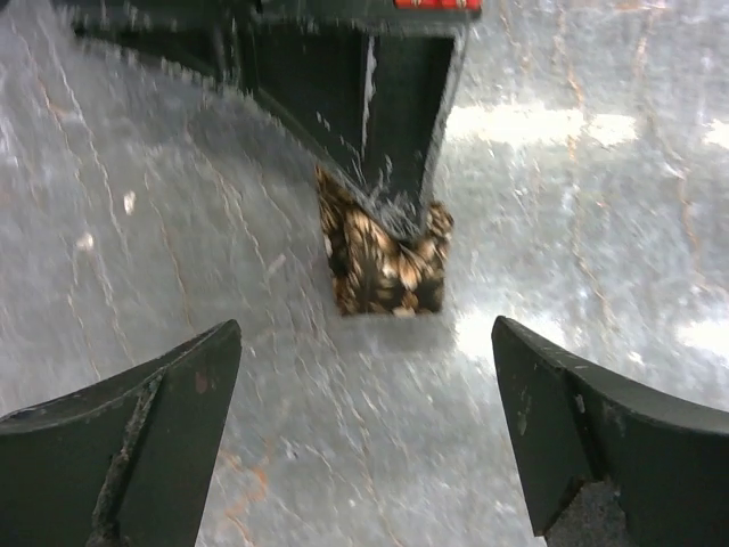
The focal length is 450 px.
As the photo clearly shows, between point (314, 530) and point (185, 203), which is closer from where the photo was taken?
point (185, 203)

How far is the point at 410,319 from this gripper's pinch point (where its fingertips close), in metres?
0.053

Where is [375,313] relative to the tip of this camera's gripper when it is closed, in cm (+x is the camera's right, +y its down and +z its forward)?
(0.3, -0.4, 2.3)

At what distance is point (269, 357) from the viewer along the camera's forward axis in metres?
0.199

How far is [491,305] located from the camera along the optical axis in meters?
0.199

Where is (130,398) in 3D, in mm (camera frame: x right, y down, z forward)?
(-46, 23, 84)

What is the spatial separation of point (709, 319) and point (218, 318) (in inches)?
8.73

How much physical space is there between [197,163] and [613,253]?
183 millimetres

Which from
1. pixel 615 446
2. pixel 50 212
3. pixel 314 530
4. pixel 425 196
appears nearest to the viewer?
pixel 615 446

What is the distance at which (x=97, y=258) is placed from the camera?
7.46 inches

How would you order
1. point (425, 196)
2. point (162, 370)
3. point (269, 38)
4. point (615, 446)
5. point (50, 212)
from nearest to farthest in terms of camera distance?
point (615, 446)
point (162, 370)
point (269, 38)
point (425, 196)
point (50, 212)

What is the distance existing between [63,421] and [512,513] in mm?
208

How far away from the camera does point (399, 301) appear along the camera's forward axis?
6.64 inches

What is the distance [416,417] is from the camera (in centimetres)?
20.6

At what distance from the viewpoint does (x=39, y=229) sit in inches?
7.36

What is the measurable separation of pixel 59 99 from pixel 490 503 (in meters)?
0.260

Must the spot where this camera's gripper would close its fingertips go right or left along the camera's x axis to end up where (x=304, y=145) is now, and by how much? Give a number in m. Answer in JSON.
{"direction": "left", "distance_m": 0.019}

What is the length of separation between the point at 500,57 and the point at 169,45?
0.128 metres

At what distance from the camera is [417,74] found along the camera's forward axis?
12.7 cm

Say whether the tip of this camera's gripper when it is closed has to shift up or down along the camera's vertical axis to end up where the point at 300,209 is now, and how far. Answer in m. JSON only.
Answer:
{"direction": "up", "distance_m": 0.046}

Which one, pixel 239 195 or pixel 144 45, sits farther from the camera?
pixel 239 195

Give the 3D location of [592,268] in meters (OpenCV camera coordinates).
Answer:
(0.098, -0.003, 0.197)

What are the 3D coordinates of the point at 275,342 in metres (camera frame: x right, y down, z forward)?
(-0.042, 0.030, 0.198)

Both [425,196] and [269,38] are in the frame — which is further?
[425,196]

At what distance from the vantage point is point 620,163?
19.0 centimetres

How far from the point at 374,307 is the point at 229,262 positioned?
6.8 centimetres

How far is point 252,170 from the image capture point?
0.186m
